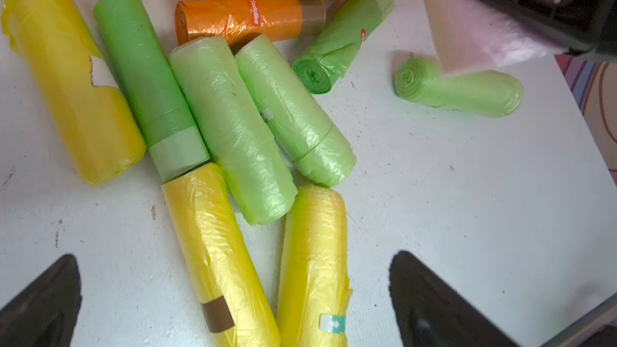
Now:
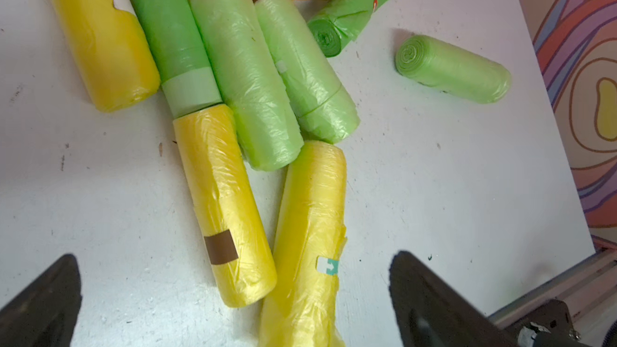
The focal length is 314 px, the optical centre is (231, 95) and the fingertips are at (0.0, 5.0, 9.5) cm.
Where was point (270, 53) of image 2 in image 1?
[255, 103]
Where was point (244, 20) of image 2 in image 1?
[223, 76]
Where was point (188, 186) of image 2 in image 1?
[181, 251]
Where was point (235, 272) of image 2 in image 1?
[233, 340]
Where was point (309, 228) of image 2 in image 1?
[309, 284]
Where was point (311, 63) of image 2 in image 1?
[298, 108]
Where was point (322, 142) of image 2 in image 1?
[317, 187]
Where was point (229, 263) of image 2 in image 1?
[226, 331]
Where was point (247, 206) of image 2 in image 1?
[242, 268]
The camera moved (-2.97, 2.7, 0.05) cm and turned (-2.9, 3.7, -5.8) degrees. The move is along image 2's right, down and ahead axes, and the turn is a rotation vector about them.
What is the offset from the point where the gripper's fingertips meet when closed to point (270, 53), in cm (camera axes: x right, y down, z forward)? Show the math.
Same point in image 1: (255, 103)
Lens distortion: small, but non-square pixels can throw off triangulation
Estimated depth ≈ 27.3 cm
Right of the camera ≈ 3.4 cm
Down from the camera ≈ -3.4 cm
From the fingertips = (right, down, depth) − fingertips = (3.4, -3.4, 27.3) − (0.0, 5.0, 9.5) = (3.4, -8.4, 17.8) cm
Is that point where the fingertips would close? no
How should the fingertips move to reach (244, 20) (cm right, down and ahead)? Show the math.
Same point in image 1: (223, 76)
Lens distortion: small
With the camera's turn undone = (223, 76) rotated by (2.9, -3.7, 5.8) degrees = (205, 58)
Disparity in x = 205 − 244 = -39 px
Pixels from centre = 205 − 231 = -26 px
Depth = (focal length × move right − pixels from centre × move ahead) ÷ disparity = (314 × (-2.97) − (-26) × 0.05) ÷ (-39) = (-932.58 − (-1.3)) ÷ (-39) = -931.28 ÷ (-39) = 23.9 cm
Right of the camera ≈ 1.0 cm
Down from the camera ≈ -5.4 cm
From the fingertips = (right, down, depth) − fingertips = (1.0, -5.4, 23.9) − (0.0, 5.0, 9.5) = (1.0, -10.4, 14.4) cm
Is that point where the fingertips would close? no
